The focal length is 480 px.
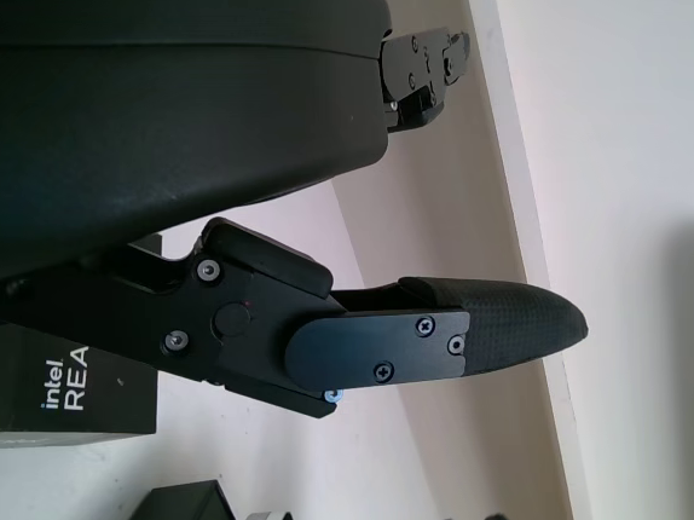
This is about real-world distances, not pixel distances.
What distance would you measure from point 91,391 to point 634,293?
503 mm

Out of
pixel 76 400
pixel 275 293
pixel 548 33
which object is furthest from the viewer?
pixel 548 33

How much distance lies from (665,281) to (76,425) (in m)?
0.526

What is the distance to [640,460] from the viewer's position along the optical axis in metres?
0.543

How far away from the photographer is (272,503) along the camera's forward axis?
0.292m

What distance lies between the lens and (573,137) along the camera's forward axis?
444mm

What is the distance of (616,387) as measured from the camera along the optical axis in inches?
20.39

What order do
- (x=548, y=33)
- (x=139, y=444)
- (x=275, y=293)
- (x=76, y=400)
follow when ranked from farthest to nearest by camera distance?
(x=548, y=33) → (x=139, y=444) → (x=76, y=400) → (x=275, y=293)

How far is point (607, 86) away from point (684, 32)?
7.4cm

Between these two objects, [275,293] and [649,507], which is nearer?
[275,293]

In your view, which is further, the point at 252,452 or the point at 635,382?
the point at 635,382

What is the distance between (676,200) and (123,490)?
509mm

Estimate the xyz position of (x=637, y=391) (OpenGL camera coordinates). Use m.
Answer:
(0.318, -0.143, -0.517)

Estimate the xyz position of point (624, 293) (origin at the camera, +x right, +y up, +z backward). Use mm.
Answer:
(285, -34, -486)

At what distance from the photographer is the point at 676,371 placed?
0.507 metres

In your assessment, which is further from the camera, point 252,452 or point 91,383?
point 252,452

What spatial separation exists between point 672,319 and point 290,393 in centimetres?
53.7

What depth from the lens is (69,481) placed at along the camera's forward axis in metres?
0.181

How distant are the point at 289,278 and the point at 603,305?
499 millimetres

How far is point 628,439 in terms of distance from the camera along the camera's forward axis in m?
0.536

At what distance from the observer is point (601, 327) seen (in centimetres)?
49.8

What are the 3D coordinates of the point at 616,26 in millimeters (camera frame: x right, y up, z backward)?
(237, 207, -414)

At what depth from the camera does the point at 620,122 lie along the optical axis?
43.7cm
